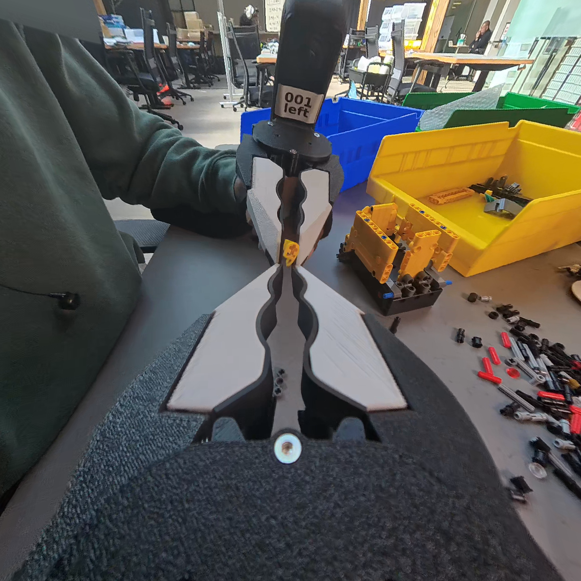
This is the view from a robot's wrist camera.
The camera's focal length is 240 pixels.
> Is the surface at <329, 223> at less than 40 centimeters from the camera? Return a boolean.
True
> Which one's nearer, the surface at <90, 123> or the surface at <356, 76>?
The surface at <90, 123> is nearer the lens.
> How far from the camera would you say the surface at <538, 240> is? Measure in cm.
About 27.7 centimeters.
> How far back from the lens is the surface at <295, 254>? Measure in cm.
14.6 centimeters, roughly.
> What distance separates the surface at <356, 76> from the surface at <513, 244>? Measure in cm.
260.1 centimeters or so.
